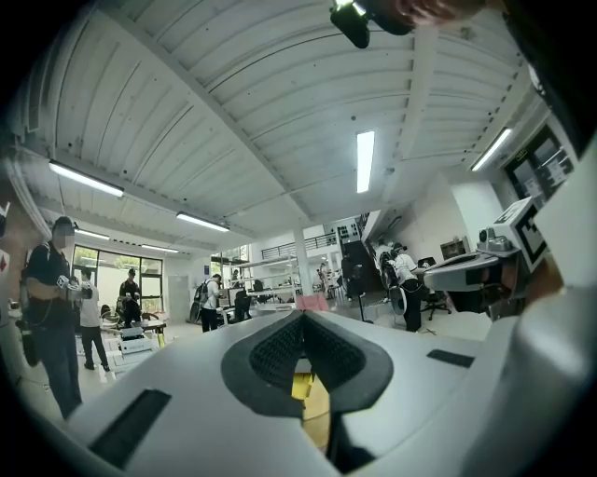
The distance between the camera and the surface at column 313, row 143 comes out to 1.63 metres.
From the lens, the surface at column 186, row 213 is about 2.03 metres away.
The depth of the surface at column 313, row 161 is 1.96 metres.
